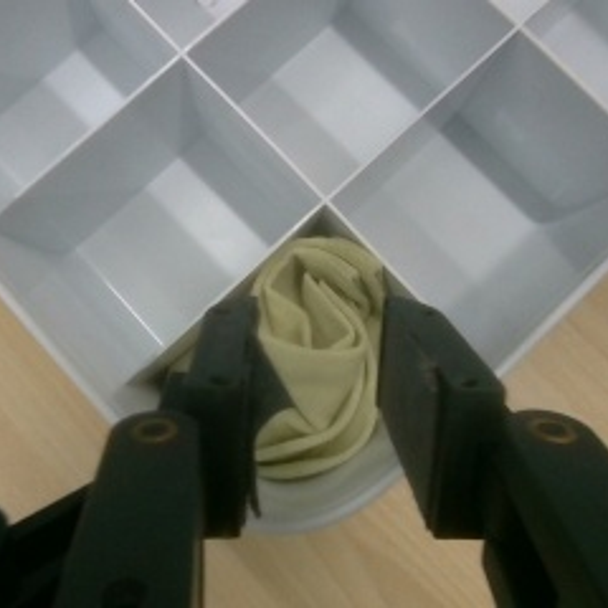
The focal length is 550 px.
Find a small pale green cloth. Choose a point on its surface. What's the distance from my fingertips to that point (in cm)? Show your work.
Where the fingertips would meet: pixel (311, 336), depth ≈ 11.2 cm
Small pale green cloth: pixel (317, 285), depth ≈ 15.6 cm
Forward = object depth − fingertip depth = 15.6 − 11.2 = 4.4 cm
Right of the fingertips ≈ 0.5 cm
Down from the fingertips ≈ -1.2 cm
Distance = √(forward² + right² + down²) = √(4.4² + 0.5² + (-1.2)²) = 4.6 cm
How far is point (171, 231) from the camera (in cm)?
21.1
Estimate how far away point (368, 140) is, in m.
0.215
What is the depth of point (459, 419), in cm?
7.0
